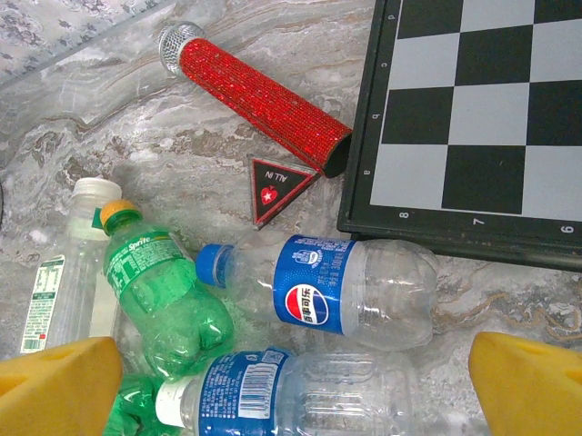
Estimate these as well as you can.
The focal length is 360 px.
### To put a marker next to the green Sprite bottle at pixel column 159, row 291 on the side nearest the small triangular tag at pixel column 277, row 185, should it go on the left or right of the green Sprite bottle at pixel column 159, row 291 in the photo?
[A] left
[B] right
[B]

### Which half of a non-mirrored copy of this photo contains the green Sprite bottle at pixel column 159, row 291, right or left?
[A] right
[B] left
[B]

### A laser rangefinder at the camera fires one pulse that strikes both the small triangular tag at pixel column 277, row 185 and the white-capped blue-label bottle at pixel column 273, row 391. Does the reflection off the small triangular tag at pixel column 277, row 185 come back later?
[A] yes
[B] no
[A]

